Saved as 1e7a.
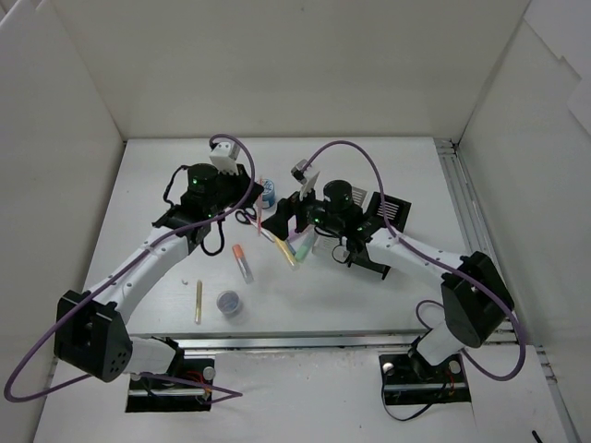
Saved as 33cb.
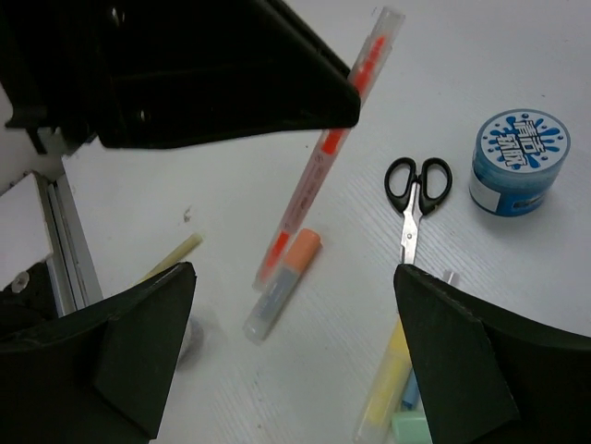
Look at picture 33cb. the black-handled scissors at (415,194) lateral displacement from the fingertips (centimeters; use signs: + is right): 12.1
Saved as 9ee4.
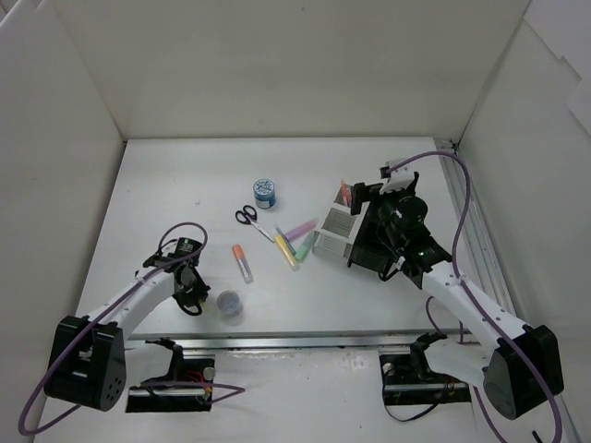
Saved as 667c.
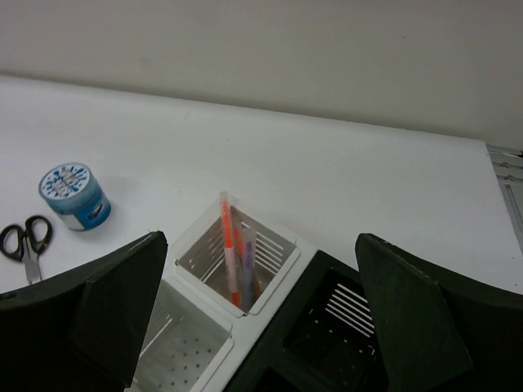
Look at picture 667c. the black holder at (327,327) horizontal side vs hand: right
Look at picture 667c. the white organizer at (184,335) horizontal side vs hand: left
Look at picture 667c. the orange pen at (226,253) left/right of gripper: left
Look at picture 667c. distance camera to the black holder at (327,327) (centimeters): 34.4
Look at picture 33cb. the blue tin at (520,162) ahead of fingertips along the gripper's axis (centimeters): 13.1
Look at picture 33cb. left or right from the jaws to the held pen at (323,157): right
